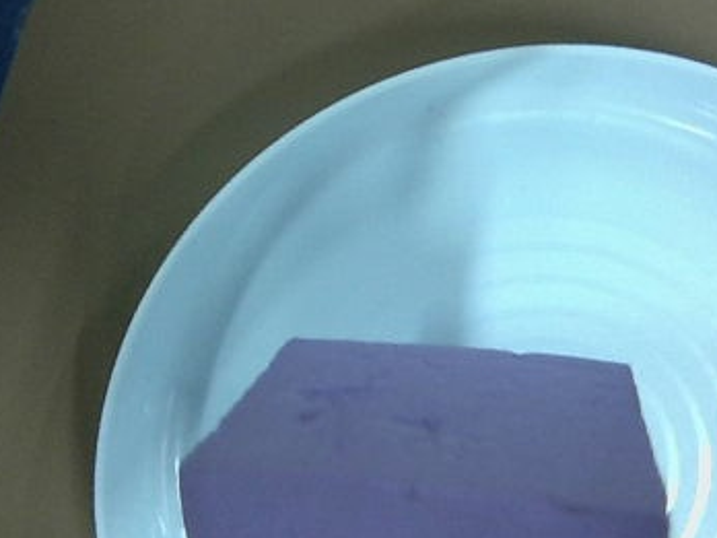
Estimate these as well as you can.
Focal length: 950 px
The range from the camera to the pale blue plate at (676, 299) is 21.0 cm.
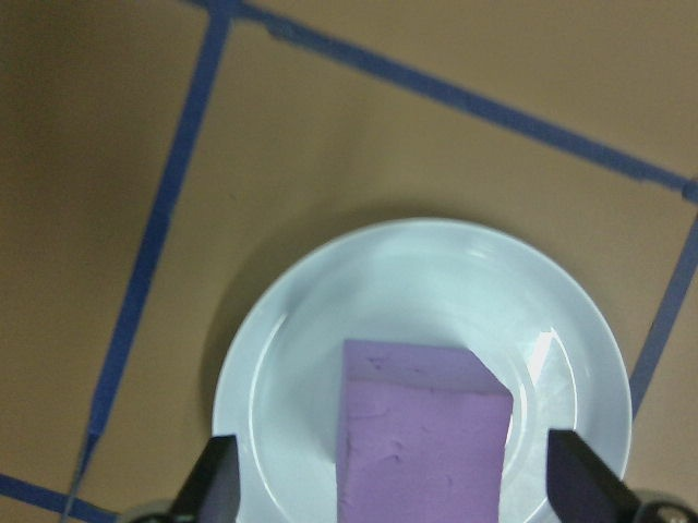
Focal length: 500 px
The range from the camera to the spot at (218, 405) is 23.7 cm.
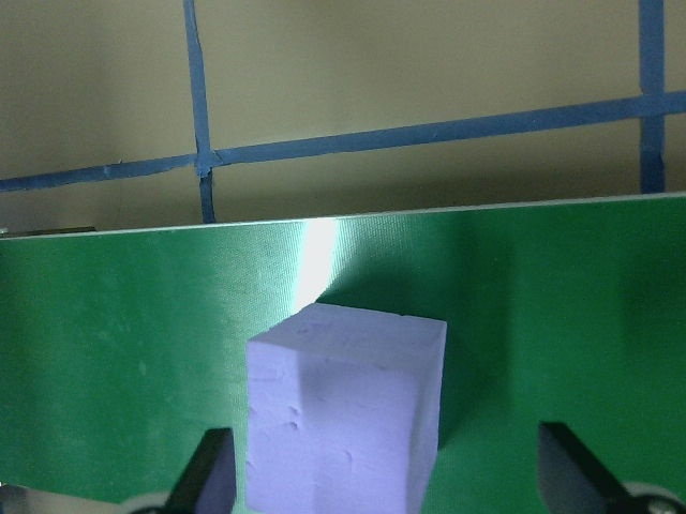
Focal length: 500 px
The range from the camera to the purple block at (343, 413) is 16.2 cm.
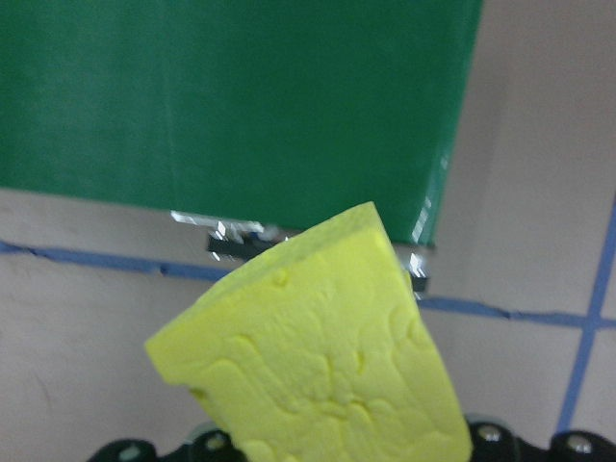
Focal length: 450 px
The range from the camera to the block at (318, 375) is 10.6 cm.
